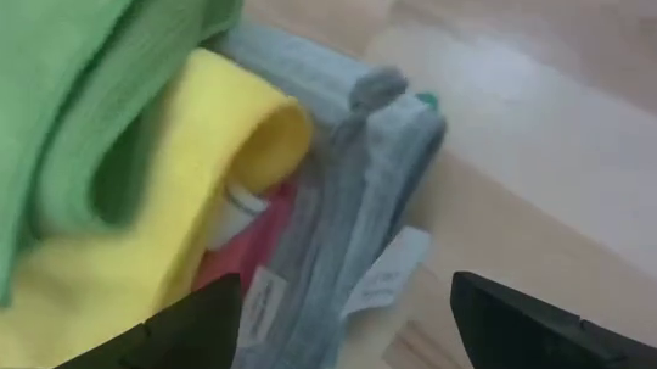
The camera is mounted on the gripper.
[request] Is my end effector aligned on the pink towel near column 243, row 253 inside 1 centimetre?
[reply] No.
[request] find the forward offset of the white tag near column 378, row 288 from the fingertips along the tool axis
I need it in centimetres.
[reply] Around 3.6 centimetres.
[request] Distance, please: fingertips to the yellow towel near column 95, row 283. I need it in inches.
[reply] Around 2.8 inches.
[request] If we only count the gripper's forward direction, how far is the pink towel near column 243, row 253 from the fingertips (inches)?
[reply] Around 0.3 inches.
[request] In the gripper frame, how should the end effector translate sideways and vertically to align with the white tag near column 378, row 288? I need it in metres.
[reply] 0.016 metres right, 0.023 metres down.
